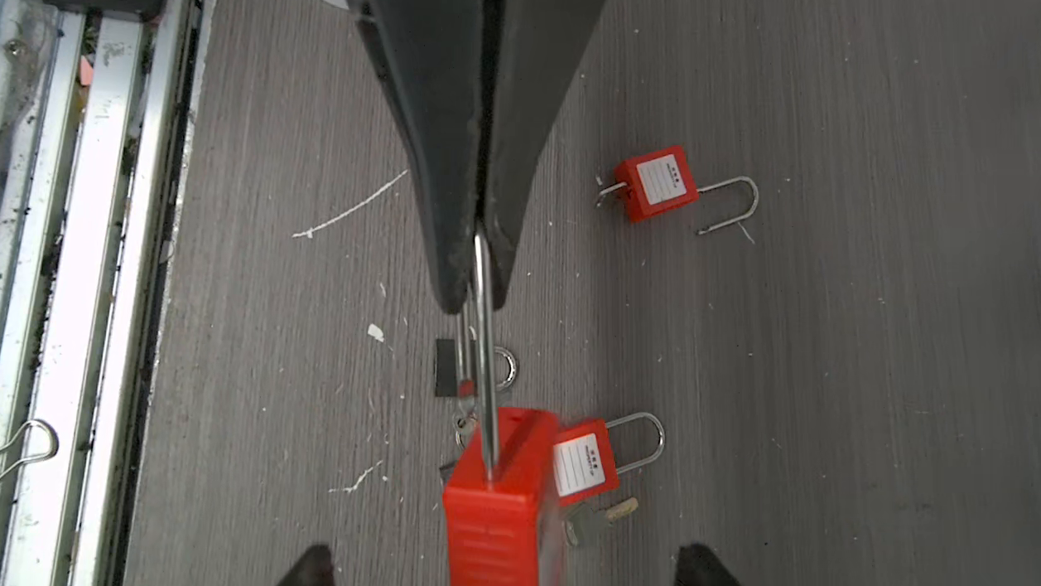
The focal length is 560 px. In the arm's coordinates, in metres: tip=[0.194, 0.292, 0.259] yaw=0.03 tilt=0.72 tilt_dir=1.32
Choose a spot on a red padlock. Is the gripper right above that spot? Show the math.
Red padlock: pixel (582, 452)
Where the gripper would land: (477, 533)
Offset right in the picture ≈ 0.102 m
Offset up in the picture ≈ -0.008 m (as if seen from straight overhead; perspective puts the point's pixel above the landing spot)
Picture right, in the arm's axes = (cos(yaw), sin(yaw)) = (cos(0.03), sin(0.03)) = (1.000, 0.030)
Picture up, in the arm's axes = (-sin(yaw), cos(yaw)) = (-0.030, 1.000)
Move = offset right × picture right + offset up × picture up = 0.102 × (1.000, 0.030) + (-0.008) × (-0.030, 1.000) = (0.102, -0.005) m
Goal = tip + move = (0.194, 0.292) + (0.102, -0.005) = (0.296, 0.287) m
Distance to move = √(0.102² + (-0.005)²) = 0.102 m
Lined up (within 0.02 m)? 0.102 ≥ 0.02, so no
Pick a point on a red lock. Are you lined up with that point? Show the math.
Red lock: pixel (505, 522)
Where the gripper would land: (477, 533)
Offset right in the picture ≈ 0.006 m
Offset up in the picture ≈ 0.003 m
Picture right, in the arm's axes = (cos(yaw), sin(yaw)) = (cos(0.03), sin(0.03)) = (1.000, 0.030)
Picture up, in the arm's axes = (-sin(yaw), cos(yaw)) = (-0.030, 1.000)
Move = offset right × picture right + offset up × picture up = 0.006 × (1.000, 0.030) + 0.003 × (-0.030, 1.000) = (0.006, 0.003) m
Goal = tip + move = (0.194, 0.292) + (0.006, 0.003) = (0.200, 0.295) m
Distance to move = √(0.006² + 0.003²) = 0.007 m
Lined up (within 0.02 m)? 0.007 < 0.02, so yes
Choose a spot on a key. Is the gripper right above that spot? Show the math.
Key: pixel (587, 522)
Where the gripper would land: (477, 533)
Offset right in the picture ≈ 0.113 m
Offset up in the picture ≈ -0.049 m
Picture right, in the arm's axes = (cos(yaw), sin(yaw)) = (cos(0.03), sin(0.03)) = (1.000, 0.030)
Picture up, in the arm's axes = (-sin(yaw), cos(yaw)) = (-0.030, 1.000)
Move = offset right × picture right + offset up × picture up = 0.113 × (1.000, 0.030) + (-0.049) × (-0.030, 1.000) = (0.114, -0.046) m
Goal = tip + move = (0.194, 0.292) + (0.114, -0.046) = (0.308, 0.246) m
Distance to move = √(0.114² + (-0.046)²) = 0.123 m
Lined up (within 0.02 m)? 0.123 ≥ 0.02, so no
